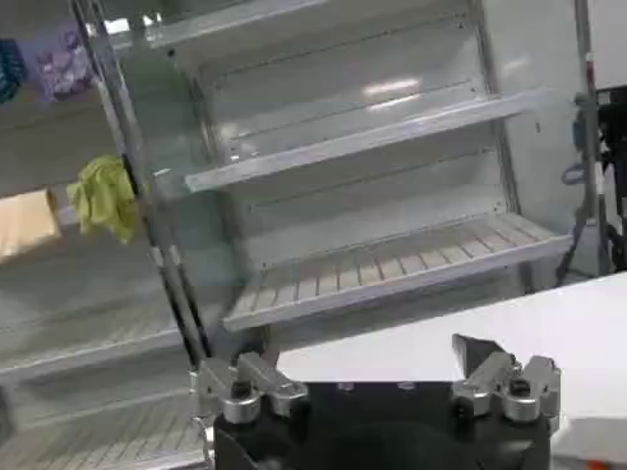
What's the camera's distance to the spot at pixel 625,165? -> 1081 millimeters
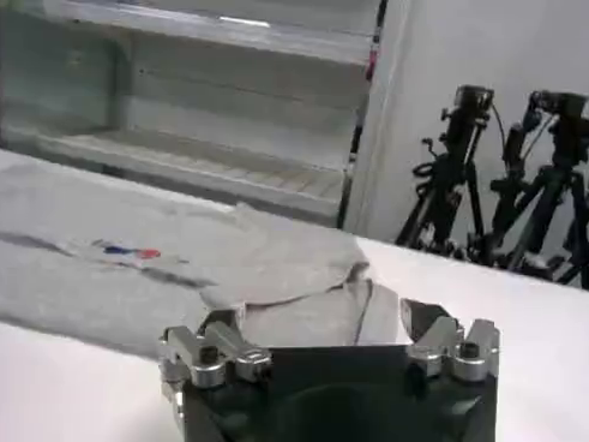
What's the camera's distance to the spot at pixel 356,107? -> 1227 millimeters
